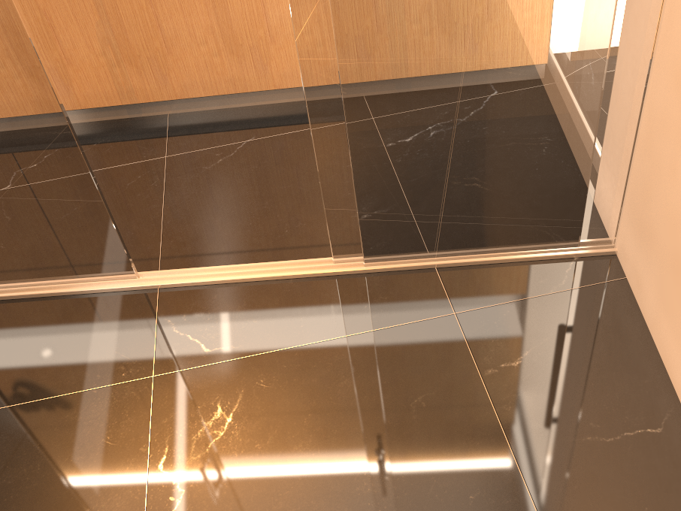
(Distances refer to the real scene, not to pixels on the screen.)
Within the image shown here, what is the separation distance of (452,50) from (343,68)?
0.30 meters

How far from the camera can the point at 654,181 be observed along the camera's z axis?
1.92m

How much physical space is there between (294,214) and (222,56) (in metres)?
1.00

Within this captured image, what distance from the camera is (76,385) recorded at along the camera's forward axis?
7.09ft

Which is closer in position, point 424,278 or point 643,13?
point 643,13

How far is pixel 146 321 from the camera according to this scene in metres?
2.34

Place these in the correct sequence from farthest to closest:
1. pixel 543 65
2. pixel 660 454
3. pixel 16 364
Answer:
1. pixel 16 364
2. pixel 543 65
3. pixel 660 454

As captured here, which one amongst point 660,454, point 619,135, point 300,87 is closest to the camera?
point 660,454

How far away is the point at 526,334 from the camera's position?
2.09 m

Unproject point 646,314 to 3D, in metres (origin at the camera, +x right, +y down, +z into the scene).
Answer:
(0.95, 0.18, 2.06)

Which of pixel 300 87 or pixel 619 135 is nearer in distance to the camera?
pixel 619 135

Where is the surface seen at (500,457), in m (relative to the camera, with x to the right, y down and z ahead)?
(0.43, 0.54, 1.79)

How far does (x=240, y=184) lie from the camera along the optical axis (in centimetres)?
290

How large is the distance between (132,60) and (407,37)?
1.86 m

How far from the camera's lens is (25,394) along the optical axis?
2.15 m

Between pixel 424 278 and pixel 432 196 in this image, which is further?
pixel 424 278

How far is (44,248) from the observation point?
240 centimetres

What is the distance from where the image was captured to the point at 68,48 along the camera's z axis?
3.17 meters

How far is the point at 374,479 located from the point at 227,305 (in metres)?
0.86

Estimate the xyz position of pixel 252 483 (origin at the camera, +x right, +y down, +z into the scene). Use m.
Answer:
(-0.24, 0.62, 1.82)

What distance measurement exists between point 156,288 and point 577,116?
1558 mm

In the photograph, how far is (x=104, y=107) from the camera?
11.1ft

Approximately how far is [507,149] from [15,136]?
1.53 metres
